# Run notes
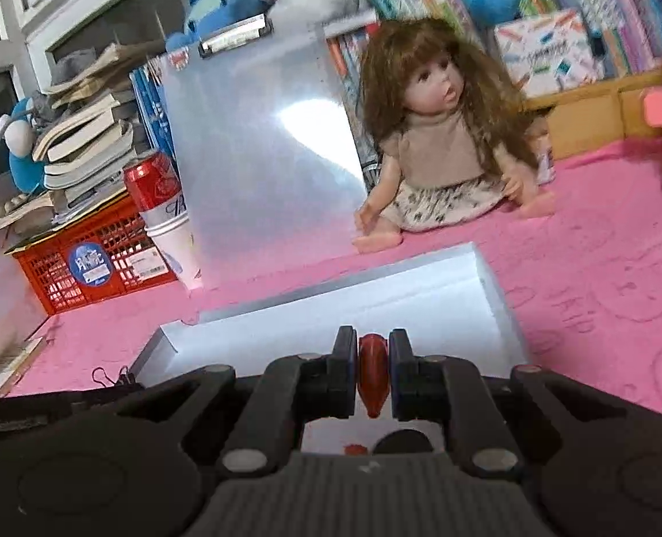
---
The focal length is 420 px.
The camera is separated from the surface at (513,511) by 45mm.
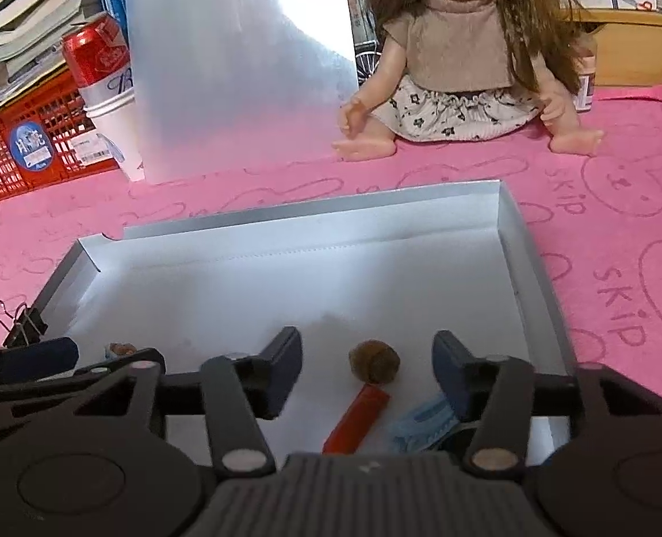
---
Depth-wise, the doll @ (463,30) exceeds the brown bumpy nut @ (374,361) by 107mm.
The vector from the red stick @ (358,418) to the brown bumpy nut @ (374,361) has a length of 25mm.
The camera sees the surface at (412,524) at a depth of 46mm.
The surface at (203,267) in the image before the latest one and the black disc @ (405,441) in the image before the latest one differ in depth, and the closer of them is the black disc @ (405,441) in the image before the latest one.
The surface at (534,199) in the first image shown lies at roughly 378mm from the camera.
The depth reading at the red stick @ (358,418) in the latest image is 166mm.
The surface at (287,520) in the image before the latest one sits 47mm from the camera.
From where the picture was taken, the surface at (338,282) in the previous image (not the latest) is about 348mm away.
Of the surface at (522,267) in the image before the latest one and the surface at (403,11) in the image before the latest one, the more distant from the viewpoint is the surface at (403,11) in the image before the latest one.
